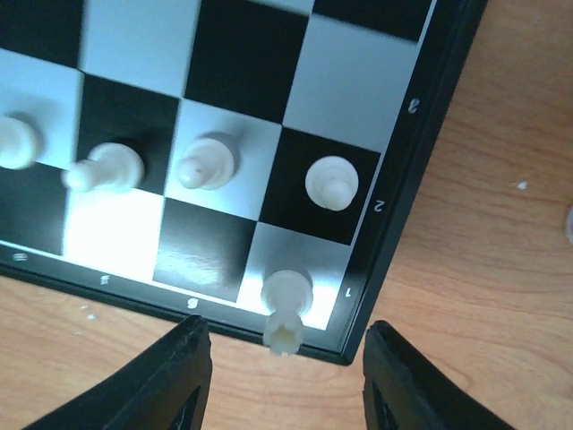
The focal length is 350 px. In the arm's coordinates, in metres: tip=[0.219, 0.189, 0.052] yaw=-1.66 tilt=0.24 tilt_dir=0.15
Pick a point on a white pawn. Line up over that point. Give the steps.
White pawn: pixel (112, 167)
Spot straight below the gripper: (291, 331)
Offset right in the picture ≈ -0.053 m
Offset up in the picture ≈ 0.043 m
Picture right, in the arm's axes = (cos(yaw), sin(yaw)) = (cos(-1.66), sin(-1.66)) = (-0.089, -0.996)
Picture up, in the arm's axes = (-sin(yaw), cos(yaw)) = (0.996, -0.089)
Move = offset right · picture right + offset up · picture up = -0.053 · (-0.089, -0.996) + 0.043 · (0.996, -0.089) = (0.048, 0.049) m
Target = tip + move = (0.219, 0.189) + (0.048, 0.049) = (0.267, 0.238) m
Length of the move = √(0.048² + 0.049²) = 0.069 m
Already lined up (within 0.02 m)? 0.069 ≥ 0.02, so no
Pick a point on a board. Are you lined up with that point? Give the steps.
Board: pixel (309, 81)
Spot straight below the gripper: (291, 331)
Offset right in the picture ≈ 0.005 m
Offset up in the picture ≈ 0.067 m
Picture right, in the arm's axes = (cos(yaw), sin(yaw)) = (cos(-1.66), sin(-1.66)) = (-0.089, -0.996)
Picture up, in the arm's axes = (-sin(yaw), cos(yaw)) = (0.996, -0.089)
Move = offset right · picture right + offset up · picture up = 0.005 · (-0.089, -0.996) + 0.067 · (0.996, -0.089) = (0.066, -0.011) m
Target = tip + move = (0.219, 0.189) + (0.066, -0.011) = (0.285, 0.178) m
Length of the move = √(0.066² + (-0.011)²) = 0.067 m
Lined up (within 0.02 m)? 0.067 ≥ 0.02, so no
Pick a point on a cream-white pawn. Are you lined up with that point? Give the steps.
Cream-white pawn: pixel (21, 145)
Spot straight below the gripper: (291, 331)
Offset right in the picture ≈ -0.084 m
Offset up in the picture ≈ 0.051 m
Picture right, in the arm's axes = (cos(yaw), sin(yaw)) = (cos(-1.66), sin(-1.66)) = (-0.089, -0.996)
Picture up, in the arm's axes = (-sin(yaw), cos(yaw)) = (0.996, -0.089)
Move = offset right · picture right + offset up · picture up = -0.084 · (-0.089, -0.996) + 0.051 · (0.996, -0.089) = (0.058, 0.079) m
Target = tip + move = (0.219, 0.189) + (0.058, 0.079) = (0.277, 0.268) m
Length of the move = √(0.058² + 0.079²) = 0.098 m
Lined up (within 0.02 m)? 0.098 ≥ 0.02, so no
